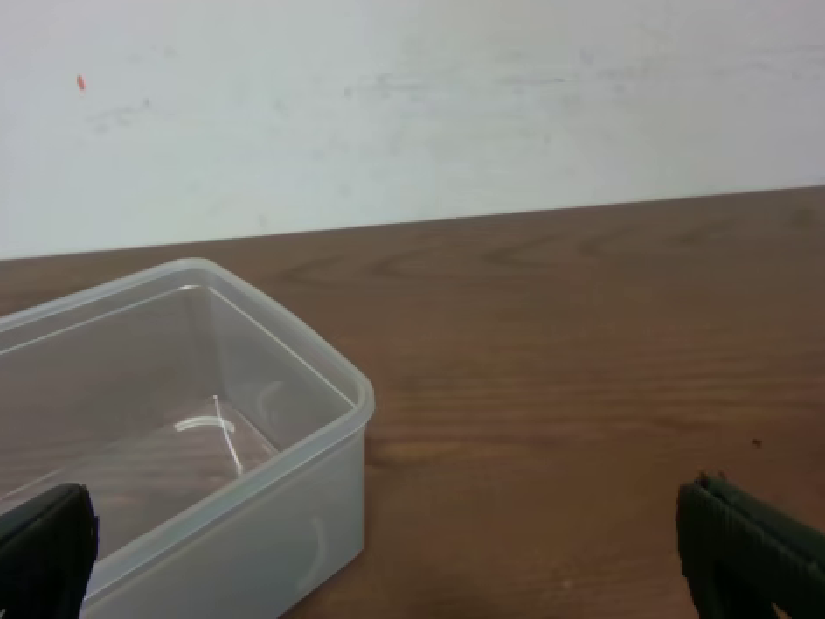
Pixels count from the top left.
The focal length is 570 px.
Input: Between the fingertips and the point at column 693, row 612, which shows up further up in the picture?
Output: the fingertips
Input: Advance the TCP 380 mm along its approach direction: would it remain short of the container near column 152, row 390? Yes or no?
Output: no
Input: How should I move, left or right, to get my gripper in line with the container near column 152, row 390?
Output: left
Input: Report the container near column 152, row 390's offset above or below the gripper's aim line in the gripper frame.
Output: down by 132 mm
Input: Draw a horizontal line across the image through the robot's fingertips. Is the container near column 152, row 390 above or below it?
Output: above
